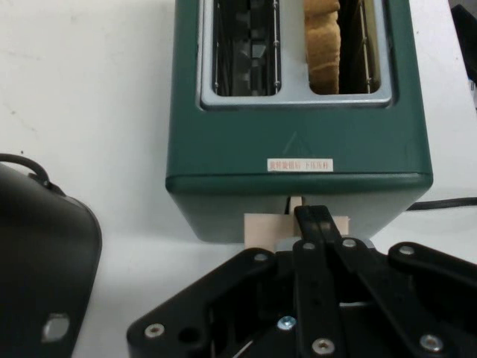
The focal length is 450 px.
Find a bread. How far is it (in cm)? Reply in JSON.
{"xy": [321, 45], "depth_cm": 21.8}
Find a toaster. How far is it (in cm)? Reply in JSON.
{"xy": [299, 142], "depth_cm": 21.2}
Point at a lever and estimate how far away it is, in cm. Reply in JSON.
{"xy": [261, 227], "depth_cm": 21.4}
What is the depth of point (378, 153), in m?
0.210
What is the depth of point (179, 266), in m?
0.356
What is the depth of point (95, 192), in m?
0.378
